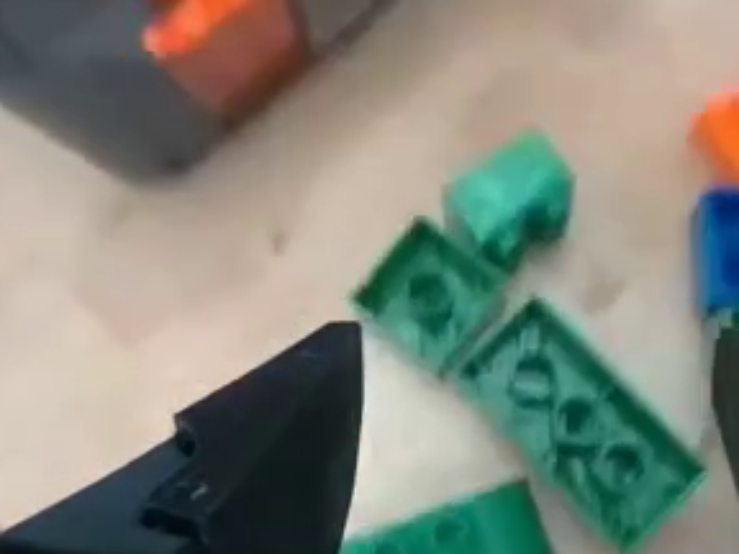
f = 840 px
Q1. With an aperture of 2 centimeters, is the gripper wide enough for the green block at pixel x=509, y=201?
(1) No
(2) Yes
A1. (1) No

Q2. Would moving the green block at pixel x=509, y=201 left or right bring it to the horizontal centre of the image?
(1) right
(2) left
A2. (2) left

Q3. To head to the green studded plastic brick at pixel x=429, y=298, should the green block at pixel x=509, y=201 move down or up in the image?
(1) down
(2) up
A3. (1) down

Q4. Quick one: the green studded plastic brick at pixel x=429, y=298 wider than 1.6 centimeters?
(1) No
(2) Yes
A4. (2) Yes

